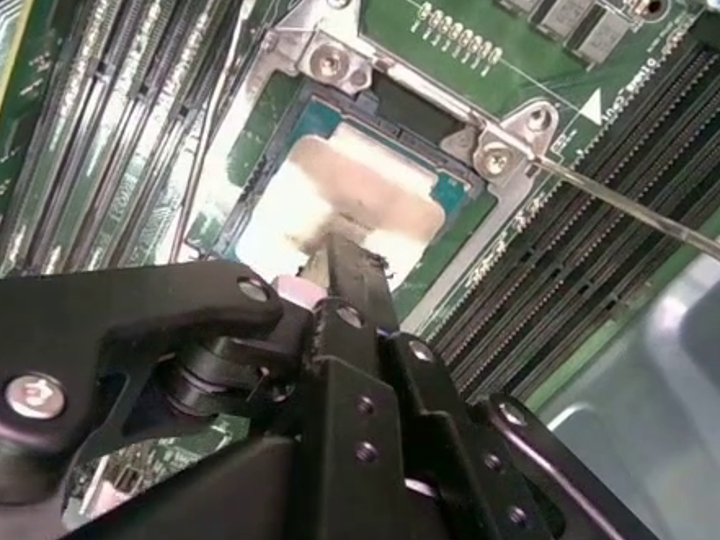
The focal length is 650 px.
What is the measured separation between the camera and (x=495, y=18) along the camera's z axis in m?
0.151

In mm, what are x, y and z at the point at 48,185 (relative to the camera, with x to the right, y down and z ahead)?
(-80, -22, 159)

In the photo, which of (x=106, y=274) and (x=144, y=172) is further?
(x=144, y=172)

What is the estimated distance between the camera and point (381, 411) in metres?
0.093

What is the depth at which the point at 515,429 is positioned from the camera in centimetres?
11.5

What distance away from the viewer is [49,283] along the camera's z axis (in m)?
0.083

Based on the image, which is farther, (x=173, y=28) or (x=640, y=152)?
(x=640, y=152)

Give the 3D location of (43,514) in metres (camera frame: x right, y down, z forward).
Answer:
(-0.033, 0.026, 0.064)

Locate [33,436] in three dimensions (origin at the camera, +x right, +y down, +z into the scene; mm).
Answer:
(-32, 17, 60)

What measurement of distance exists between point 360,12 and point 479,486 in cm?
10.7

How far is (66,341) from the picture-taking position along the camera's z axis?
0.246 feet

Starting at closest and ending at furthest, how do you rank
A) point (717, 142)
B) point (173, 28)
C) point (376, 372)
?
point (376, 372) → point (173, 28) → point (717, 142)

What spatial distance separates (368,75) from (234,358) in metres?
0.078

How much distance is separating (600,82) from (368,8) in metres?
0.058

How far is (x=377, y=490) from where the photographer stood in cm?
7.5

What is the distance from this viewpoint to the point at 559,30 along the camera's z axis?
0.147m

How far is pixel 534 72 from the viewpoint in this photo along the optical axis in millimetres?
158

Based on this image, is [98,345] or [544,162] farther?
[544,162]

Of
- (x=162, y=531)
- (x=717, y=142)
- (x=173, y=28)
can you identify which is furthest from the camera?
(x=717, y=142)

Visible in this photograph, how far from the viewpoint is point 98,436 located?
9.0 cm

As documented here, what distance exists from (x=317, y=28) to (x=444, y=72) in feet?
0.104

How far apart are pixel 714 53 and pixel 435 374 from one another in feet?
0.326
